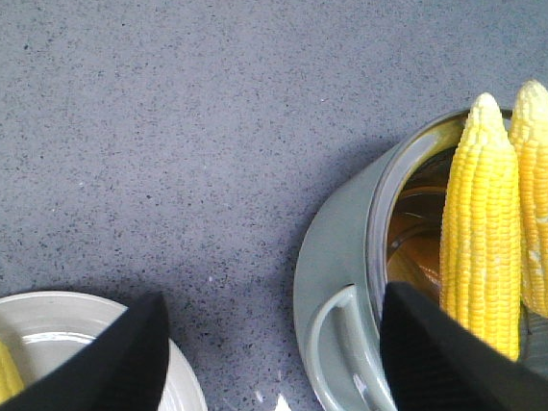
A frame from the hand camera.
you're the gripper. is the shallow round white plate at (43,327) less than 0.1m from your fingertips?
No.
